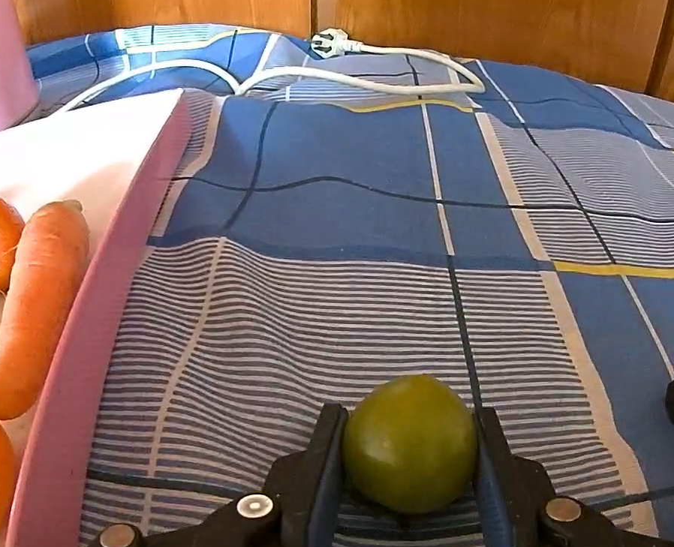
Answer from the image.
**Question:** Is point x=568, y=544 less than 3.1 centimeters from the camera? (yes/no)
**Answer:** No.

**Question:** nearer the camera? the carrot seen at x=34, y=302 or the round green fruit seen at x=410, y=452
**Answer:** The round green fruit.

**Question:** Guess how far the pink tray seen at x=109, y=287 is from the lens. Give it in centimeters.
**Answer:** 13.9 centimeters.

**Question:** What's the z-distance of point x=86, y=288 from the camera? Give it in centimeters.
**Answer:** 12.0 centimeters.

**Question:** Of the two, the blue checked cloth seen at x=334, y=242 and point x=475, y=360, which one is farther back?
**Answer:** The blue checked cloth seen at x=334, y=242.

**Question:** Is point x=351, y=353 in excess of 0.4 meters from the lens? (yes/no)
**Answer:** No.

